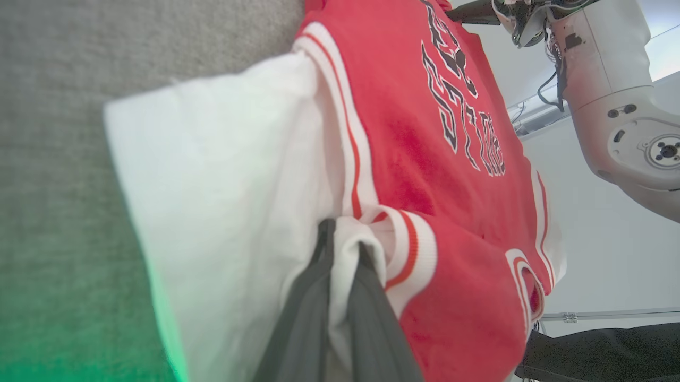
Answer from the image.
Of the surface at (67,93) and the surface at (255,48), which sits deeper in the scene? the surface at (255,48)
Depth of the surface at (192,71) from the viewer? approx. 6.8 centimetres
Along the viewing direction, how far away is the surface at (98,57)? approx. 5.3 centimetres
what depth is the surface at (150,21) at approx. 6.2 centimetres
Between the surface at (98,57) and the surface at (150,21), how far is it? approx. 1.6 centimetres
